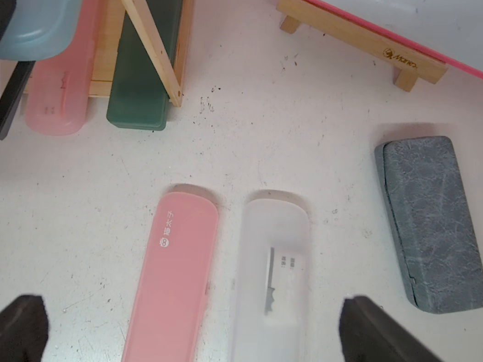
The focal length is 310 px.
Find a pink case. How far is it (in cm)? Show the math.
Pixel: (171, 293)
Edges: (135, 298), (202, 313)
Span in the image = sqrt((202 - 135)**2 + (313 - 298)**2) = 69 px
Actual span ~ 7.6 cm
Depth = focal length * actual span / span in the image = 310 * 7.6 / 69 = 34.1 cm
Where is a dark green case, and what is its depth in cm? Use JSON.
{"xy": [137, 98], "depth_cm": 37.1}
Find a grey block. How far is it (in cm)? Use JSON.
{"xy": [419, 172], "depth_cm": 32.3}
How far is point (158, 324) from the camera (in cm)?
33.3
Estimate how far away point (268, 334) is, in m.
0.32
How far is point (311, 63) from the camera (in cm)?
40.7
